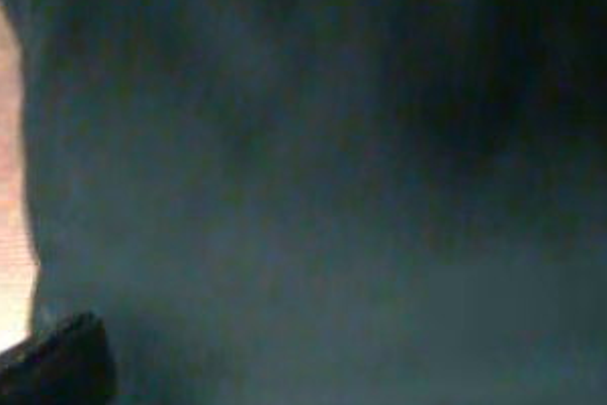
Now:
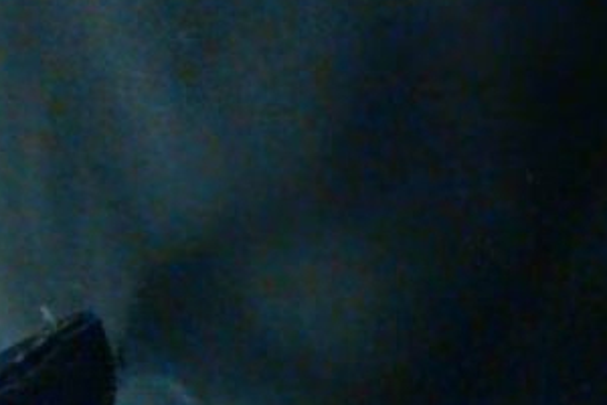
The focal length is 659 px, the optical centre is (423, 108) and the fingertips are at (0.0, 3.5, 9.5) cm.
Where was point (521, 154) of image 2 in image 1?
[481, 69]
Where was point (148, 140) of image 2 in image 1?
[239, 80]
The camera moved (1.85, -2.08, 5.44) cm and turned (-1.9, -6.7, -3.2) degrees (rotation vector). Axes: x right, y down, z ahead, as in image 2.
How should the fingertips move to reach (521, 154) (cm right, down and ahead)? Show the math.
Match in image 1: (481, 69)
Lens distortion: small
Without the rotation = (481, 69) rotated by (1.9, 6.7, 3.2) degrees = (563, 52)
Disparity in y = 52 - 154 = -102 px
Pixels from centre = 52 - 108 = -56 px
Depth = (focal length * move down - pixels from centre * move ahead) / disparity = (659 * (-2.08) - (-56) * 5.44) / (-102) = (-1370.72 - (-304.64)) / (-102) = -1066.08 / (-102) = 10.5 cm
Right of the camera = (x - centre x) * depth / focal length = (521 - 423) * 10.5 / 659 = 1.6 cm
Down from the camera = (y - centre y) * depth / focal length = (154 - 108) * 10.5 / 659 = 0.7 cm
From the fingertips = (right, down, depth) - fingertips = (1.6, 0.7, 10.5) - (0.0, 3.5, 9.5) = (1.6, -2.8, 1.0) cm
Between the fingers? no
